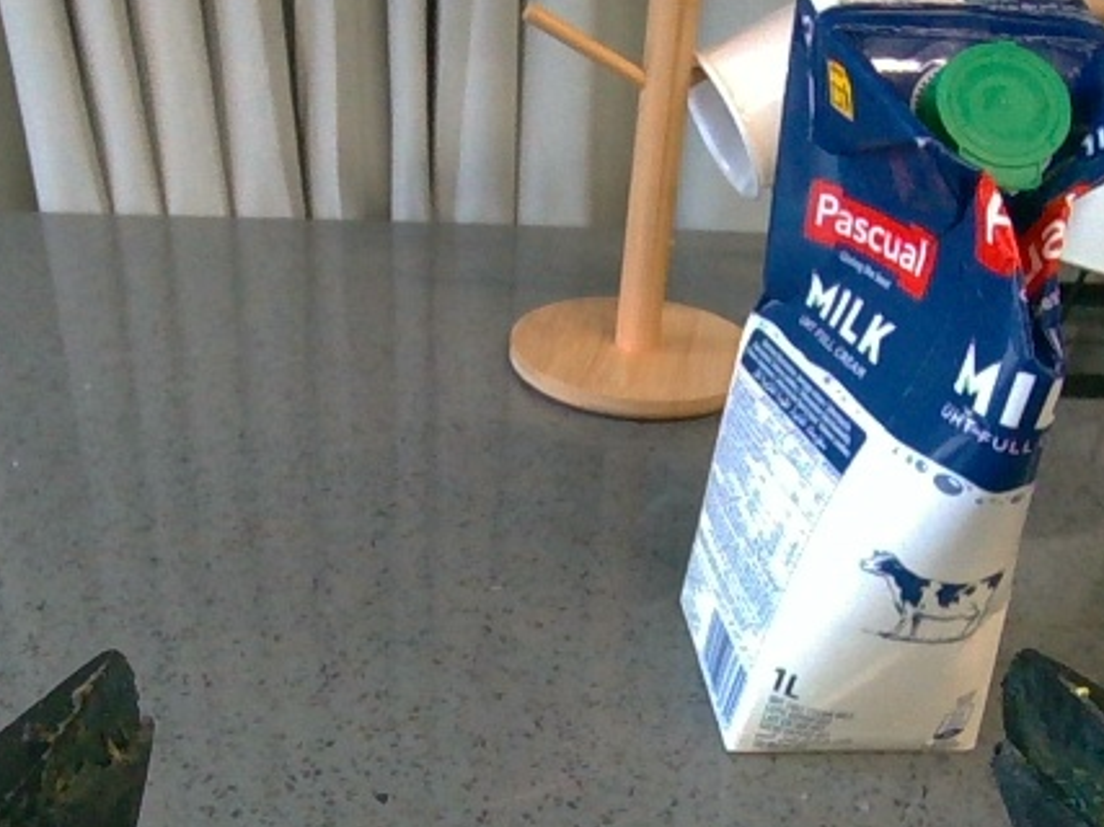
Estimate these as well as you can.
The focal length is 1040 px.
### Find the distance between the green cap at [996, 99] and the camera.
Approximately 22.0 cm.

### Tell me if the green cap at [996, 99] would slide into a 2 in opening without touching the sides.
yes

